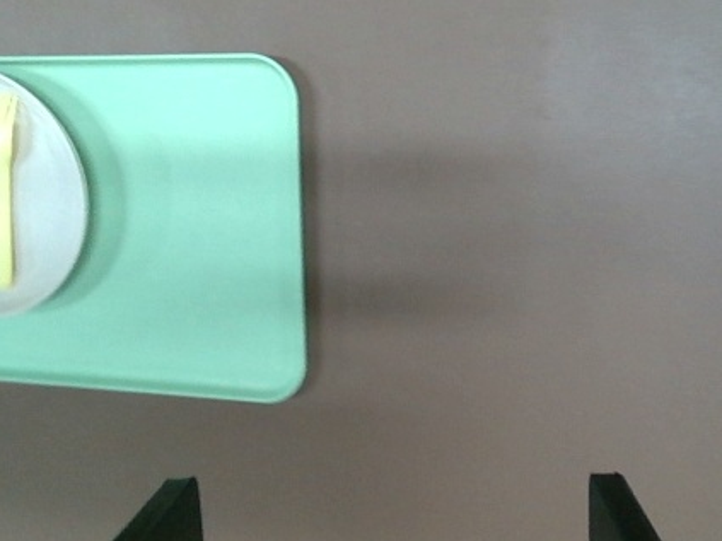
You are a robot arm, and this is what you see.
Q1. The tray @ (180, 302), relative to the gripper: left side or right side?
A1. Left

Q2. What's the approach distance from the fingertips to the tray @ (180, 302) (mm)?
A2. ~363 mm

